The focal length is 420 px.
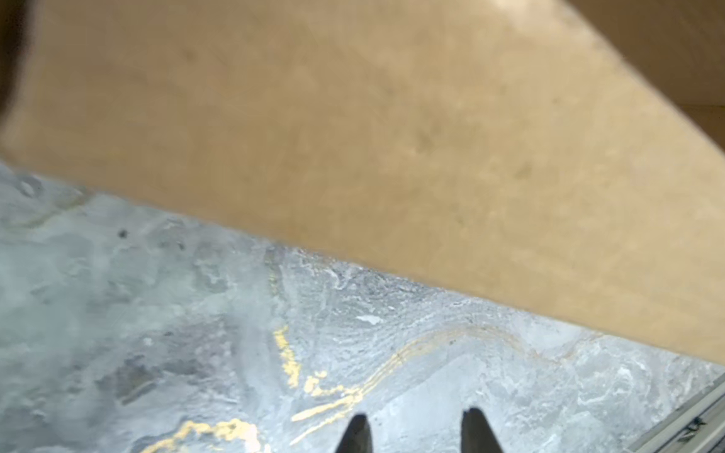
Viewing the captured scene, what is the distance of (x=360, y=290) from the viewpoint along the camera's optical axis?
0.642 ft

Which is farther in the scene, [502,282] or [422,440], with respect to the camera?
[422,440]

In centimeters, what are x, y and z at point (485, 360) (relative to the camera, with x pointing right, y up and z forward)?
(6.8, -6.8, 23.0)

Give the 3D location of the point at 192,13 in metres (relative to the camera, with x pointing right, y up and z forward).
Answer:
(-0.016, 0.019, 0.041)

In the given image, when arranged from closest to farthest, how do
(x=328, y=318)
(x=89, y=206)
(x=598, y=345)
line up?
(x=89, y=206)
(x=328, y=318)
(x=598, y=345)

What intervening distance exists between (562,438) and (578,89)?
268 millimetres

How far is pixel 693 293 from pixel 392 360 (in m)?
0.132

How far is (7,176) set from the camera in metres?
0.141

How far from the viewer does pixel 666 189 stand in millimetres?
66

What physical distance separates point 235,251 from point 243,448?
68 millimetres

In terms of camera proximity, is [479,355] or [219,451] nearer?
[219,451]

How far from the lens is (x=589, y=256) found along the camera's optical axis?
0.078 meters

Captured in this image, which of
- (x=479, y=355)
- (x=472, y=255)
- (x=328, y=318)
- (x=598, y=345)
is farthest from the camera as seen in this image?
(x=598, y=345)

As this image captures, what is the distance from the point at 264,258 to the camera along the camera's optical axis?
0.578ft

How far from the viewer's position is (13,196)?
0.142 meters

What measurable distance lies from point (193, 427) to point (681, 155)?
0.166 meters

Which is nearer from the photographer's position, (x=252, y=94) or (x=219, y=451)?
(x=252, y=94)

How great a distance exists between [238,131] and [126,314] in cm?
12.7

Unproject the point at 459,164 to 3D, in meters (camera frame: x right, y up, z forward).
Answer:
(0.014, 0.008, 0.057)

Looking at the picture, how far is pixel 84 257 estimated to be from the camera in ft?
0.490

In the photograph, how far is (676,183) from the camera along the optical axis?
6.5 cm

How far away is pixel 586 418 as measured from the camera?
270 mm
